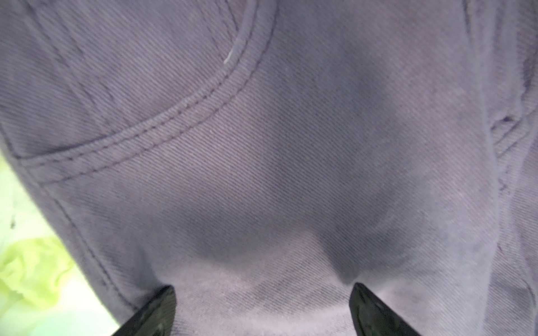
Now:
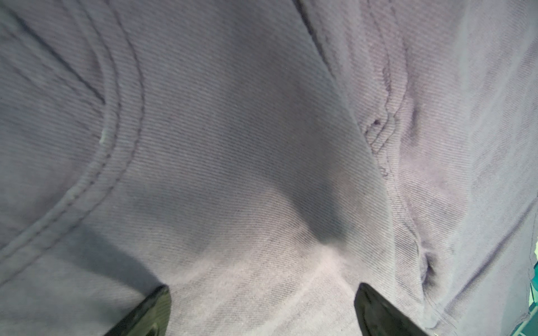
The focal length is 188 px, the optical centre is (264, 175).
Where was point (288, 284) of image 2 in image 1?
hidden
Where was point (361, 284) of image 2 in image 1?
on the gripper
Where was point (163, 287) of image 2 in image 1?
on the gripper
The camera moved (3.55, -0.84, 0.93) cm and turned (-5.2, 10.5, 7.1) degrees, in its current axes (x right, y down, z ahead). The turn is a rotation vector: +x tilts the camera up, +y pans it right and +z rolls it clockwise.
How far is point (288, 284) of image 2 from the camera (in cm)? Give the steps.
Match in image 1: hidden, so can't triangulate
Estimated depth: about 12.2 cm
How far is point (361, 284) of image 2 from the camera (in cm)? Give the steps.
Match in image 1: it moves with the camera, so can't triangulate
Estimated depth: about 9.2 cm
